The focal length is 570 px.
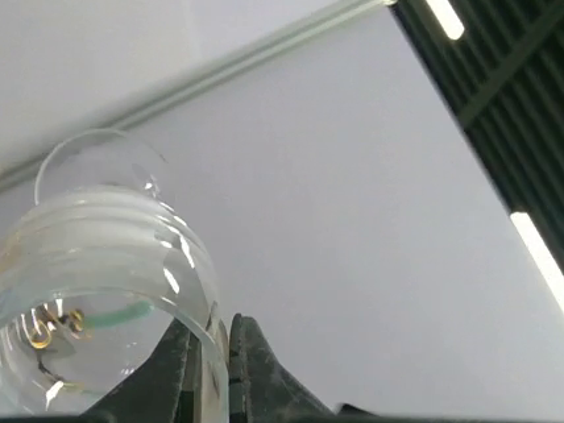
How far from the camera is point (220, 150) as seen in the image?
3.292 ft

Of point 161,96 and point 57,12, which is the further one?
point 161,96

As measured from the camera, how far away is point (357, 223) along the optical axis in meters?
0.984

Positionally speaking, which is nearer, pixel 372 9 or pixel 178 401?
pixel 178 401

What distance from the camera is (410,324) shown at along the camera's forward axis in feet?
3.125

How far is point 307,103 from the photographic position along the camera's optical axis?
3.367ft

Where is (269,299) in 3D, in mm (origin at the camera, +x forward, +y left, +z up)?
(950, 23, -148)

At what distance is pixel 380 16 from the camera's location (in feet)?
3.488

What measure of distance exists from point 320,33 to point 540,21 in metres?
1.601

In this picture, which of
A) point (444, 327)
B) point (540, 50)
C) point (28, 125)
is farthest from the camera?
point (540, 50)

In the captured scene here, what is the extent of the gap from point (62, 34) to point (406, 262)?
634 mm

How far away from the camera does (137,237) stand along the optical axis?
5.97 inches

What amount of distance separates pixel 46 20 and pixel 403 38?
0.623m

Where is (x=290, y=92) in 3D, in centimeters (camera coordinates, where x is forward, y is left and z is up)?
(102.9, -1.2, 20.8)

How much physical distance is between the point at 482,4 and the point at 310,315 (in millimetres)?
2097

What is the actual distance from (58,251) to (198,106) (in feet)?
2.973

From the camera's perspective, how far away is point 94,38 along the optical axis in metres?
0.781

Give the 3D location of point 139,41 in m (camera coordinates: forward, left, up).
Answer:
(0.844, 0.214, 0.252)

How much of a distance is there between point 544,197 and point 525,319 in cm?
206.0

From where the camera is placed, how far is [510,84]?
2.663 meters

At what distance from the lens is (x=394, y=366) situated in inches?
36.90

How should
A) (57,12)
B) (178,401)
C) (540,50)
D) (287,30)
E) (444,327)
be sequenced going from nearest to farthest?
1. (178,401)
2. (57,12)
3. (444,327)
4. (287,30)
5. (540,50)
